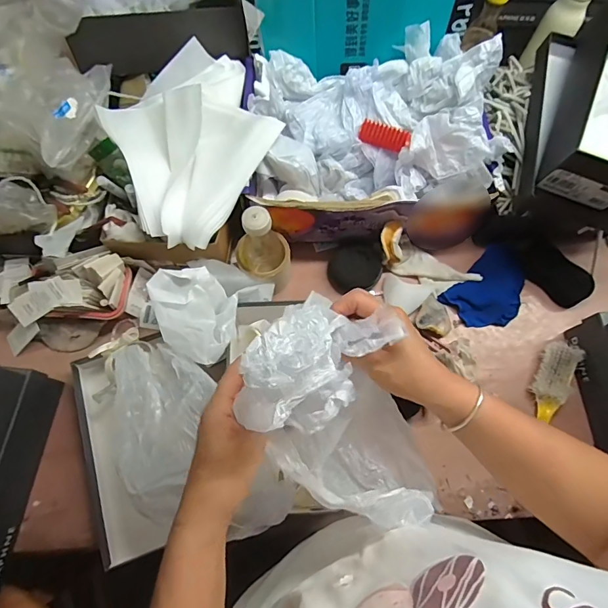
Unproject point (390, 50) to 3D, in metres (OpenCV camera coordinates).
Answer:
(0.143, -0.419, 0.659)

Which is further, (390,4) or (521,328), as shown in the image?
(521,328)

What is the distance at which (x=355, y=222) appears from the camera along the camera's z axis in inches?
26.04

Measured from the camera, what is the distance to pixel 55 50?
0.638 metres

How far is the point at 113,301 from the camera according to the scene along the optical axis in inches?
24.63

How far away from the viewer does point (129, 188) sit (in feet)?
1.935

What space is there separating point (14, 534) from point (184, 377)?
13.15 inches

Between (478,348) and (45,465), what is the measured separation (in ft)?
2.350

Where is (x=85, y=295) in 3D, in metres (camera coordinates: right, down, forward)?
(-0.348, -0.013, 0.634)

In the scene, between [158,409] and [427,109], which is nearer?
[158,409]

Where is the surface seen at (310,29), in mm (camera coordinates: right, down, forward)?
(11, -451, 653)

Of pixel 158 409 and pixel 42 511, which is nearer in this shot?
pixel 158 409

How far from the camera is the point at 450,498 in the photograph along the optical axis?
59.0 cm

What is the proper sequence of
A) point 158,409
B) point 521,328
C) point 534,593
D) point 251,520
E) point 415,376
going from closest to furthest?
1. point 534,593
2. point 415,376
3. point 251,520
4. point 158,409
5. point 521,328

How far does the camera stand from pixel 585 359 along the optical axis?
0.630 m

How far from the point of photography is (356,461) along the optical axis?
15.95 inches

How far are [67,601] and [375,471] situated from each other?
1.129 m

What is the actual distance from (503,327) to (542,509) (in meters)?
0.381

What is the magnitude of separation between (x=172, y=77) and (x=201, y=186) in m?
0.223

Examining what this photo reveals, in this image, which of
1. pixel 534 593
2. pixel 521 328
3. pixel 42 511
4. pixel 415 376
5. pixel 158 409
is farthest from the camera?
pixel 521 328

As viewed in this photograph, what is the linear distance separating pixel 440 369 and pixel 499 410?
6.0 centimetres

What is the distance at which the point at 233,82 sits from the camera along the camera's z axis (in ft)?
2.210

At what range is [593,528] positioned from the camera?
332 millimetres
